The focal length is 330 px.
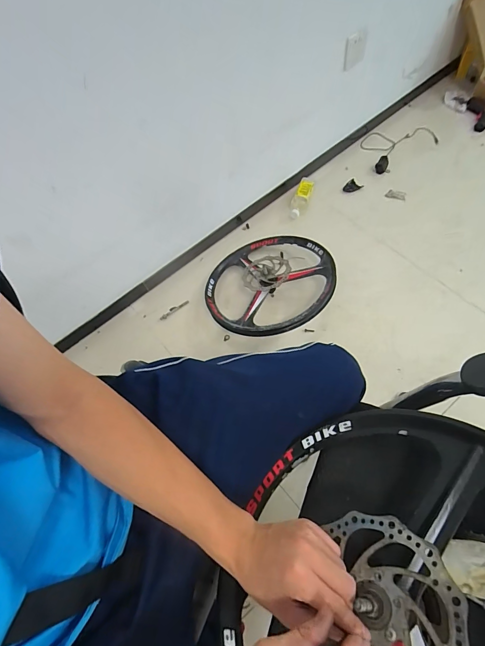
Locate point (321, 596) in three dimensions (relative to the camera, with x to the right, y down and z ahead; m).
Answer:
(0.066, 0.229, 0.255)

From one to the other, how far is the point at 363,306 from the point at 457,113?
103.0cm

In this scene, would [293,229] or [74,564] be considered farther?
[293,229]

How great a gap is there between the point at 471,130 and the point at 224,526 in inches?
68.16

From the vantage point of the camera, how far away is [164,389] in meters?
0.438

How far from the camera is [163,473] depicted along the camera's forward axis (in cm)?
31.3

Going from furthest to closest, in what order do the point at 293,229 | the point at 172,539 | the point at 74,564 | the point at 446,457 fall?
1. the point at 293,229
2. the point at 172,539
3. the point at 446,457
4. the point at 74,564

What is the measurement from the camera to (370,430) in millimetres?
422

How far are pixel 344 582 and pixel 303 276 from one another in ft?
2.927

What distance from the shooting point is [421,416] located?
0.388 meters

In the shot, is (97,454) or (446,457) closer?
(97,454)

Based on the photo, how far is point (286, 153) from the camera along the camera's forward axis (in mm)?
1308

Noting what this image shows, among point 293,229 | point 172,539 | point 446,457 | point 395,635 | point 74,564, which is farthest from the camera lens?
point 293,229

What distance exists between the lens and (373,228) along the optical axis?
1276 millimetres

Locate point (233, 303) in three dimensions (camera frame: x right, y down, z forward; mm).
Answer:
(-28, -62, 1197)

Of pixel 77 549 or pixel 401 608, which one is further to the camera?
pixel 77 549

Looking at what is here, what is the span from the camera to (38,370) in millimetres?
281

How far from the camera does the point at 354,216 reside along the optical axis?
130.1 cm

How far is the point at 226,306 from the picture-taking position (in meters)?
1.210

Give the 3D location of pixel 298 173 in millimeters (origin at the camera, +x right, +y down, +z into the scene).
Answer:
(224, -580, 1382)

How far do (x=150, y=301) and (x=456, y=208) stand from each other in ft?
3.742

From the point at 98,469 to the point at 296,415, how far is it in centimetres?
24.0

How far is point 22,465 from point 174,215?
2.996 ft
